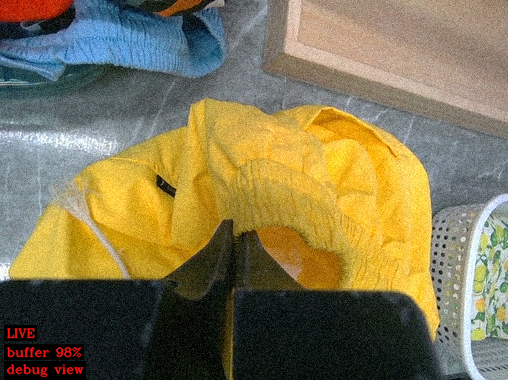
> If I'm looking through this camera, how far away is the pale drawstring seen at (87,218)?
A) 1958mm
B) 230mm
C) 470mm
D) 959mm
B
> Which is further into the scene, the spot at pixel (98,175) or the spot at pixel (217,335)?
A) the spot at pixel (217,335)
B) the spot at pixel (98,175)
B
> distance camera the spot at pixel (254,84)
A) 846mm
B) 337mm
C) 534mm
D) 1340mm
B
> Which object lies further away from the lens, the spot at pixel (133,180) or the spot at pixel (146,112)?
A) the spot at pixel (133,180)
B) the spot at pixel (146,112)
B
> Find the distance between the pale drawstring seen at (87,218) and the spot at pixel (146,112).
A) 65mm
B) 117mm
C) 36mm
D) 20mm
B
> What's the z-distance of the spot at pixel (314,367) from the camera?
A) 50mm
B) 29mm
B
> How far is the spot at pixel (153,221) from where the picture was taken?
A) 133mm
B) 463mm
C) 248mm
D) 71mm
C
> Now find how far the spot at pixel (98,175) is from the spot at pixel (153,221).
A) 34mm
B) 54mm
B
